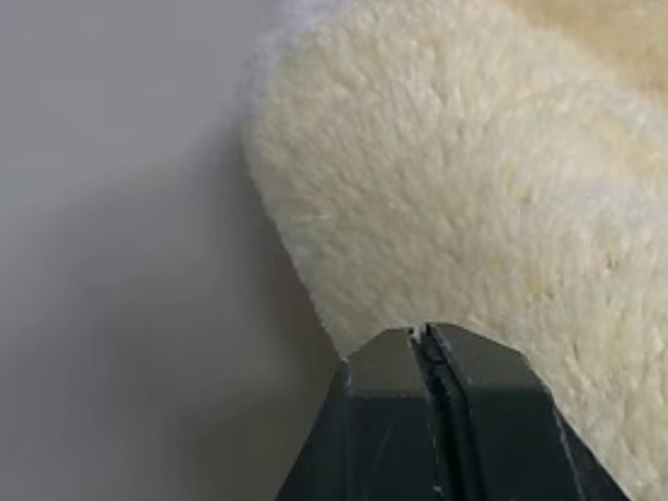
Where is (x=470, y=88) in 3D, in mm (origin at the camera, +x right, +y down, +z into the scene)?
(16, -19, 115)

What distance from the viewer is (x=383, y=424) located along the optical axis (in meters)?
0.073

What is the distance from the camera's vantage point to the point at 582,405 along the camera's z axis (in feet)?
0.320

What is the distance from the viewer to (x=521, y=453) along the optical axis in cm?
7.1

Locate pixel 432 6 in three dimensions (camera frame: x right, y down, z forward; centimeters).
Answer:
(1.2, -3.1, 12.1)

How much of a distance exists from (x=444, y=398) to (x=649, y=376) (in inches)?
1.21

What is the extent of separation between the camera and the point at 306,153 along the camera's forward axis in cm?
11.8

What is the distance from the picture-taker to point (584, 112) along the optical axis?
0.394 feet

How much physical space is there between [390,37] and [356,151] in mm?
16

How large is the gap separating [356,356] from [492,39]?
0.052 meters

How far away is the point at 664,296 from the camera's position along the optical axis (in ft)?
0.343

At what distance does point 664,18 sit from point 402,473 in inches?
3.55

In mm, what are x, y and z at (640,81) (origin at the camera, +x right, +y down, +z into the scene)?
(41, -23, 129)

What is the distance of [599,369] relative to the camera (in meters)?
0.099

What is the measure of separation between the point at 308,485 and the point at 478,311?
0.040 m

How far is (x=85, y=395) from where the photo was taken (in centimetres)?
14.9

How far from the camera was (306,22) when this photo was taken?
0.126 meters

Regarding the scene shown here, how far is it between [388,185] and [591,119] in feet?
0.093
